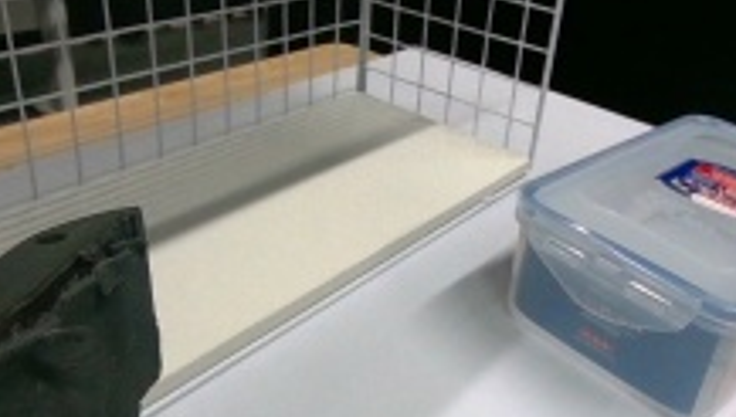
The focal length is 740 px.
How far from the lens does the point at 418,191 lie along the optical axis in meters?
0.440

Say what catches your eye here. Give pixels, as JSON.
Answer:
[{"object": "wire rack", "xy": [147, 62]}]

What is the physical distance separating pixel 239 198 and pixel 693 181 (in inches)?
9.54

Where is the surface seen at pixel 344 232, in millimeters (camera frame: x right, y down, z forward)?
(-11, 13, 398)

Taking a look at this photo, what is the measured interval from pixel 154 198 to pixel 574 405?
0.807ft

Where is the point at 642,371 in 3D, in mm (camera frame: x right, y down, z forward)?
(118, 70, 305)

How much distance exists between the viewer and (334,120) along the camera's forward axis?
0.523 metres

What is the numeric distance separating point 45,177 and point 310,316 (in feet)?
0.623

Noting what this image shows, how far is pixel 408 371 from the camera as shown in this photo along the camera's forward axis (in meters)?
0.325

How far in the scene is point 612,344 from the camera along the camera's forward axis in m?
0.314

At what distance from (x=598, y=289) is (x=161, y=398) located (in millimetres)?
184

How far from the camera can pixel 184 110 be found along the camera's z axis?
0.538 metres

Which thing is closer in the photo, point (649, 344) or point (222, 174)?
point (649, 344)

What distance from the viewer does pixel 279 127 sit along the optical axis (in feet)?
1.657

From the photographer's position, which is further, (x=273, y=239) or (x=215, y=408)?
(x=273, y=239)

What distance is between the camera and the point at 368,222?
408mm

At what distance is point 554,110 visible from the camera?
618 mm
